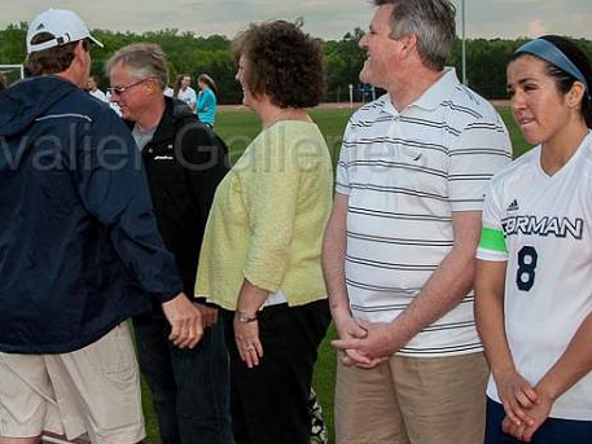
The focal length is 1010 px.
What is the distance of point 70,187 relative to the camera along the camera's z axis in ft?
12.0

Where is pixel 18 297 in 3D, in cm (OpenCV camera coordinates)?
(-103, 28, 368)

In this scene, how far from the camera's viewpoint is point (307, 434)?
395cm

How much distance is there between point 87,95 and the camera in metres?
3.70

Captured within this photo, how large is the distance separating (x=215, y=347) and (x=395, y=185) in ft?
5.64

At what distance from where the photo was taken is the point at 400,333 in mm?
3307

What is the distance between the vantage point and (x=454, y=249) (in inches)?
129

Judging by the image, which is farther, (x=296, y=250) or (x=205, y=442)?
(x=205, y=442)

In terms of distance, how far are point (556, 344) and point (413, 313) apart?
49 cm

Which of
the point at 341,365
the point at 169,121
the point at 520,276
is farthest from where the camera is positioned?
the point at 169,121

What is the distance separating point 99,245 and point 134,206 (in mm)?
239

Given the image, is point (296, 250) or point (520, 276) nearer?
point (520, 276)

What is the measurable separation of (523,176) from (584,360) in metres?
0.55

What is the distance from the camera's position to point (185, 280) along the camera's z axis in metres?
4.55

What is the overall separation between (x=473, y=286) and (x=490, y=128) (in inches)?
20.1

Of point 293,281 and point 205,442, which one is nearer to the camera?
point 293,281

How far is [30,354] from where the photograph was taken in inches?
148

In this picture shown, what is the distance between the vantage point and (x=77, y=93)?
3.74m

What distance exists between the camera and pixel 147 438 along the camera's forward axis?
595 centimetres

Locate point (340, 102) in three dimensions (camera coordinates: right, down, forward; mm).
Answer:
(3208, -8831, 74899)

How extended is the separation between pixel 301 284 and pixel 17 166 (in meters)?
1.14

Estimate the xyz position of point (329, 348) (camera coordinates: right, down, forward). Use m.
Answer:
(0.24, 0.95, 7.74)

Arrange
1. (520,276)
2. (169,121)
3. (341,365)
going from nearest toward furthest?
(520,276) → (341,365) → (169,121)
